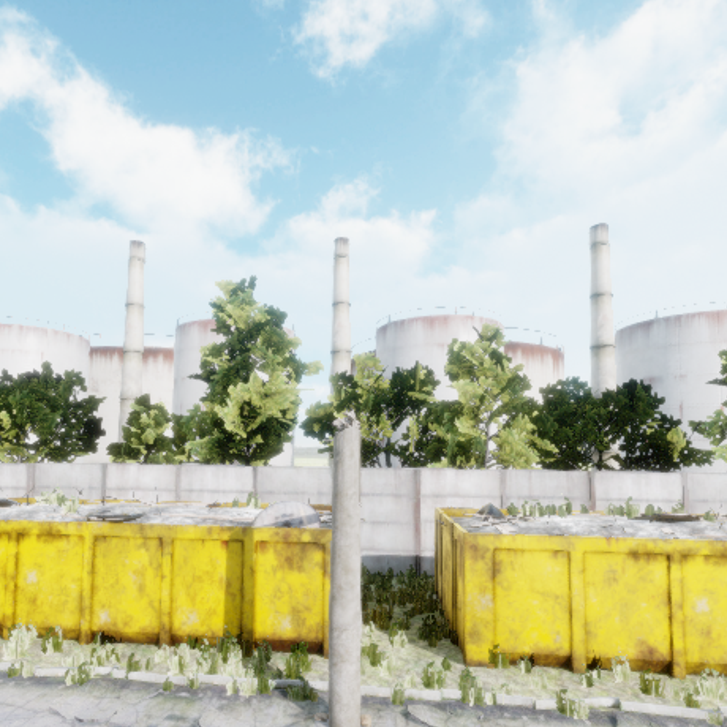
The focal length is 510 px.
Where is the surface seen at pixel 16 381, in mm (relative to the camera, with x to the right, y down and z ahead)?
(-15669, 879, 21491)

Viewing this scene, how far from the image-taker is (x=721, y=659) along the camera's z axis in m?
9.86

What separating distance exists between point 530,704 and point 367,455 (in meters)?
14.6

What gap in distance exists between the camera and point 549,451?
742 inches

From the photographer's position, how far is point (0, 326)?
5013cm

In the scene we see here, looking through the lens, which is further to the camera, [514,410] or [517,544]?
[514,410]

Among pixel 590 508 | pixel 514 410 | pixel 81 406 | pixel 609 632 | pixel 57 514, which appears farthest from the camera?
pixel 81 406

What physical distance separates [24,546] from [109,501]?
4925 millimetres

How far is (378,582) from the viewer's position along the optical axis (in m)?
15.0

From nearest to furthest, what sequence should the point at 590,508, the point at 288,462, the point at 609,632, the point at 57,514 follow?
the point at 609,632, the point at 57,514, the point at 590,508, the point at 288,462

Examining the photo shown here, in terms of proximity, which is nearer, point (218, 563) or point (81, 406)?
point (218, 563)

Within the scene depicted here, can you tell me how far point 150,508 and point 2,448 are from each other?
13274 millimetres

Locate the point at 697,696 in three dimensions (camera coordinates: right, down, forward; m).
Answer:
(5.86, 5.91, 8.91)

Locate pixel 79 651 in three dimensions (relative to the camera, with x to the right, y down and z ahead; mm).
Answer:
(-5492, 5601, 8791)

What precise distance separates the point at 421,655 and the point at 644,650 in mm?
4302

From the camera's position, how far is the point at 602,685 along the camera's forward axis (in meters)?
9.30

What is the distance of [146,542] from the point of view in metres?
10.4

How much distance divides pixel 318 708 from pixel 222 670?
203 centimetres

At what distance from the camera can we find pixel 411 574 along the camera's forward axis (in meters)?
15.9

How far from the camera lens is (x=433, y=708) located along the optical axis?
7980 millimetres

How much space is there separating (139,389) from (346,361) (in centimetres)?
2088

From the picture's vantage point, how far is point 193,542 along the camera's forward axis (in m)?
10.4
